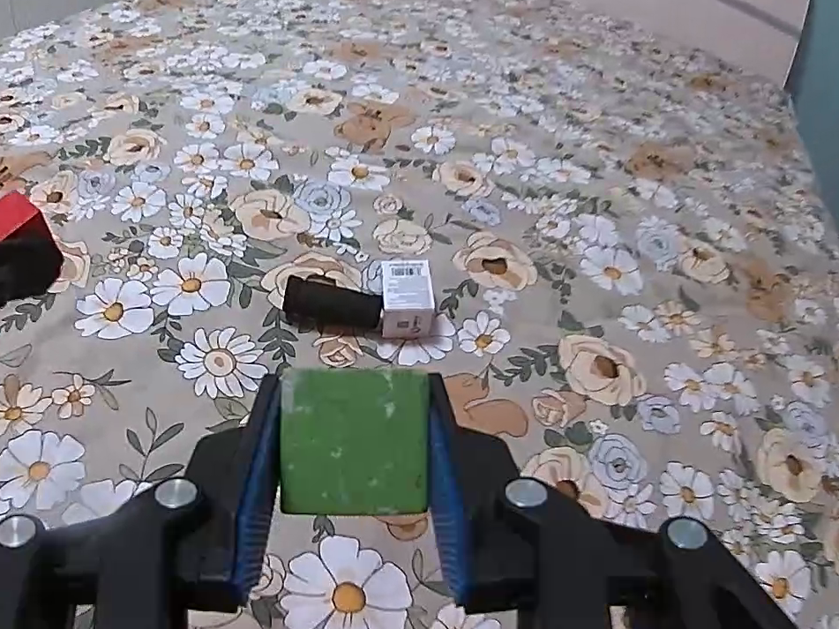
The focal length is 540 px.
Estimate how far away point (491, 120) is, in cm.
84.1
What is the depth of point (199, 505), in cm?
7.7
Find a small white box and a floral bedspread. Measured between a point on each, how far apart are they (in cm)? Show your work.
Small white box: pixel (411, 307), depth ≈ 45.2 cm
Floral bedspread: pixel (612, 208), depth ≈ 67.4 cm
Difference across the image ≈ 32.0 cm
Depth difference = 67.4 − 45.2 = 22.2 cm
Total distance = √(difference across the image² + depth difference²) = √(32.0² + 22.2²) = 38.9 cm
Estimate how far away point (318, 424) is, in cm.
10.2
